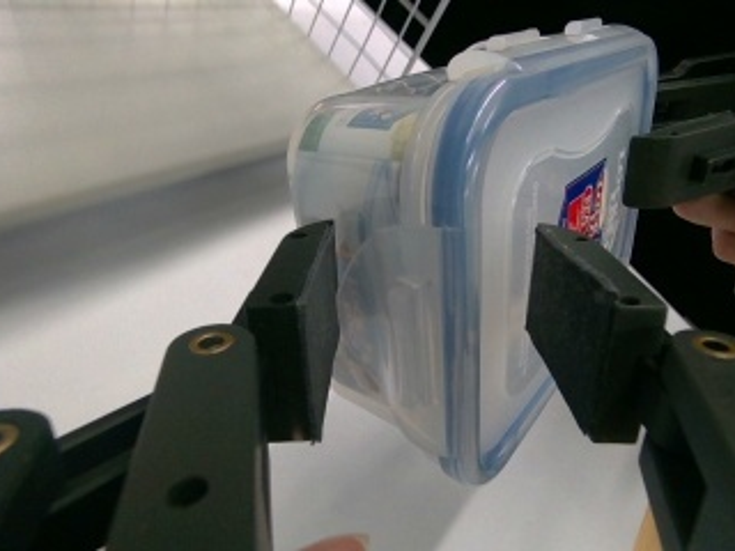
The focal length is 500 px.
does the camera sit more than 2 inches from point 205,357
Yes.
does the camera sit more than 10 inches from point 694,168
No.
does the camera sit more than 2 inches from point 527,60
Yes.
